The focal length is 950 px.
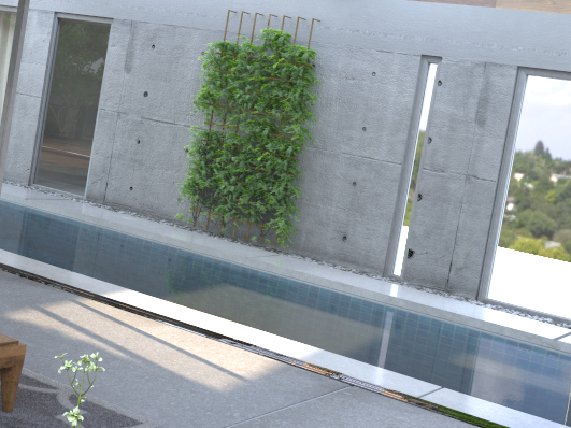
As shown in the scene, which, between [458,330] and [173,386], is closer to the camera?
[173,386]

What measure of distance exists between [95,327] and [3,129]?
229 cm

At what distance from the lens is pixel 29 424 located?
4404 millimetres

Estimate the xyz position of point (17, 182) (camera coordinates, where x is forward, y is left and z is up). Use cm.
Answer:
(1359, 381, 45)

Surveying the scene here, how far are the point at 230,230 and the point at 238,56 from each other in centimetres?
211

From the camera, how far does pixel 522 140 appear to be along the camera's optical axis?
9.82m

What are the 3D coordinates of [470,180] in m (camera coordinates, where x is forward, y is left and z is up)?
(10.04, -1.95, 0.36)

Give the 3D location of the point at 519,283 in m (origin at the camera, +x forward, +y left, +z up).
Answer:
(9.84, -2.41, -0.71)

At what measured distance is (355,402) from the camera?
18.5 feet

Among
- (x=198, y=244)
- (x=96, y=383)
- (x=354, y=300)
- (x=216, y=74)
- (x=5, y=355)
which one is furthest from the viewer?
(x=216, y=74)

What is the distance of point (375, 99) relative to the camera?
10.6 m

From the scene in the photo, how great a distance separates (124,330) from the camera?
21.0 ft

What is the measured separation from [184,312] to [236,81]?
467 cm

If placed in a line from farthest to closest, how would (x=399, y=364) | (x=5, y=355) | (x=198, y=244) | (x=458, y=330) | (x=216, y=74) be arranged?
(x=216, y=74) → (x=198, y=244) → (x=458, y=330) → (x=399, y=364) → (x=5, y=355)

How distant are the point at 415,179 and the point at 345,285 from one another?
5.14ft

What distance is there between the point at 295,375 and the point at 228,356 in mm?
479

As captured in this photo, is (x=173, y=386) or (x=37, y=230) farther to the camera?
(x=37, y=230)

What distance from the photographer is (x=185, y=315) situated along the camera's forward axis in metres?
7.16

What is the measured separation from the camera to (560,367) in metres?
7.85

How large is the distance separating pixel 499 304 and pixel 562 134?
73.3 inches

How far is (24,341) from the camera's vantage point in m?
5.76

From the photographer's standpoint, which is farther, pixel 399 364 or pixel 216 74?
pixel 216 74

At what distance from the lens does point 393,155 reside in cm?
1051
